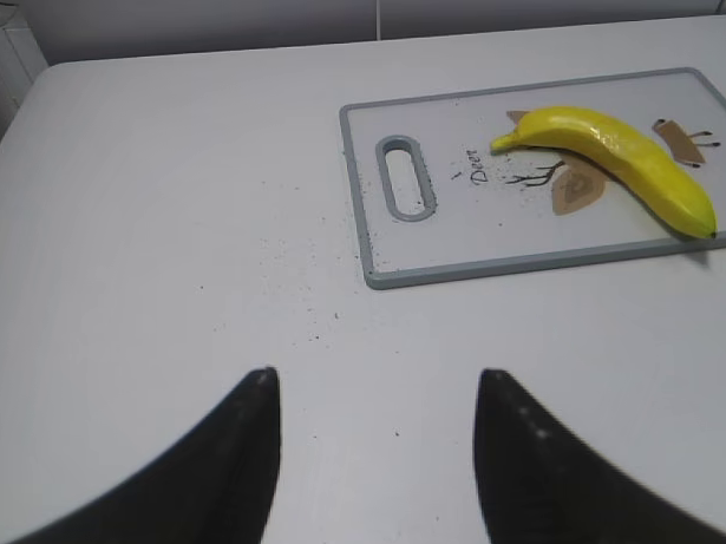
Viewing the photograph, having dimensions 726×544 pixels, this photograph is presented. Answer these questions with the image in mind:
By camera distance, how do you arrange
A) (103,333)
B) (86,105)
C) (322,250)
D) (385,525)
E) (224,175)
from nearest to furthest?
(385,525), (103,333), (322,250), (224,175), (86,105)

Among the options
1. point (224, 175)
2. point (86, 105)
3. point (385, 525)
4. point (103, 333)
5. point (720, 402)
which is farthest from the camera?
point (86, 105)

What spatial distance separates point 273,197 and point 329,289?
115 millimetres

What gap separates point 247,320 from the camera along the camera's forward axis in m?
0.418

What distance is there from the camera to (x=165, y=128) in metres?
0.568

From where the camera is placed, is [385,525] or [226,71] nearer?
[385,525]

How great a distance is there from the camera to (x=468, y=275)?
433 mm

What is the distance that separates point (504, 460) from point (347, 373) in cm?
29.4

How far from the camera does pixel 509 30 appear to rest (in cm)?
69.9

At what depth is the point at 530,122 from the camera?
50.2cm

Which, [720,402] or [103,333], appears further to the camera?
[103,333]

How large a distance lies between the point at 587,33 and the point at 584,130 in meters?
0.227

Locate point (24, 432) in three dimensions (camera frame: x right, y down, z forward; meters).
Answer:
(-0.213, 0.101, 0.372)

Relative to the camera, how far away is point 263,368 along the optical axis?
393 millimetres

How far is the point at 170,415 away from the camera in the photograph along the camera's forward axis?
14.74 inches

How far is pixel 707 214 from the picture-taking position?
417 mm

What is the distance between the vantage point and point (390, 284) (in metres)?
0.431

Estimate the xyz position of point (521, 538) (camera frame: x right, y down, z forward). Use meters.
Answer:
(0.025, 0.041, 0.091)

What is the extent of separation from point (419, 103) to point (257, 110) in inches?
6.37

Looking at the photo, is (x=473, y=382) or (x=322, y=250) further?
(x=322, y=250)

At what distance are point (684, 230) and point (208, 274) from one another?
0.358 m

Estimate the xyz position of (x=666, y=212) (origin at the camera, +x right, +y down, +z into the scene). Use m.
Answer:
(0.228, -0.044, 0.436)

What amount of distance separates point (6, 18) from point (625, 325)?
2.248 ft
